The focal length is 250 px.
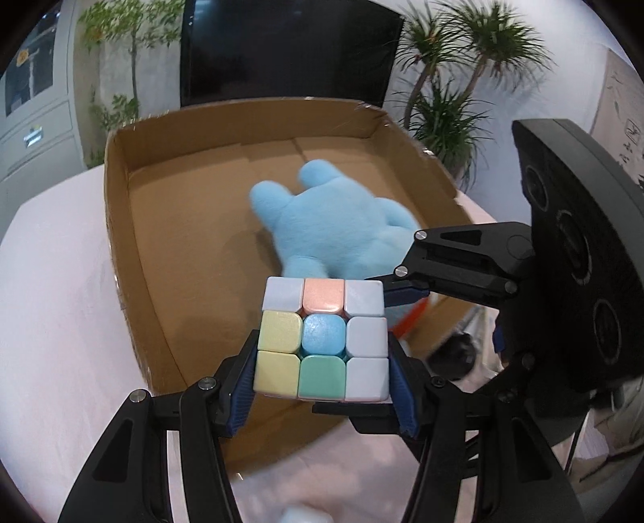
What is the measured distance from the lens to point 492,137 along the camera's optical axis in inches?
48.99

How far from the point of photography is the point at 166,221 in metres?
0.233

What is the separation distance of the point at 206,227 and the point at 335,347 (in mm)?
212

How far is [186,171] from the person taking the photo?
264 mm

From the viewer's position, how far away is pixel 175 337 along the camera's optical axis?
196mm

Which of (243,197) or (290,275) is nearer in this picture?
(290,275)

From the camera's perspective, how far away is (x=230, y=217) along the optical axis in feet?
0.868

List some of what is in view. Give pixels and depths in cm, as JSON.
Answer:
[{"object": "cardboard box", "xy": [120, 226], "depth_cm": 17.1}, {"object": "blue plush toy", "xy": [335, 226], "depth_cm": 21.0}, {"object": "pastel cube", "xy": [324, 338], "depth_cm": 10.3}]

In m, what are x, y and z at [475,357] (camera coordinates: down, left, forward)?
(0.109, -0.184, 0.236)

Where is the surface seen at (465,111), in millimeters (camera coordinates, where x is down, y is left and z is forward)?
(-1018, -953, 1190)

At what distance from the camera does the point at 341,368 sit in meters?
0.096

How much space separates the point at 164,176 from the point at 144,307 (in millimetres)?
173

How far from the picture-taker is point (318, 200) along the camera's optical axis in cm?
21.6

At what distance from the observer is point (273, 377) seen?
95 mm

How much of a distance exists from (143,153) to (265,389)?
0.992 feet

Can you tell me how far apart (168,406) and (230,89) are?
1109 millimetres

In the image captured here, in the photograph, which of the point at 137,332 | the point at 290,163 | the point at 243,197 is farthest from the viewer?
the point at 290,163

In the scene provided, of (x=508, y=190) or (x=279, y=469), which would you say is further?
(x=508, y=190)
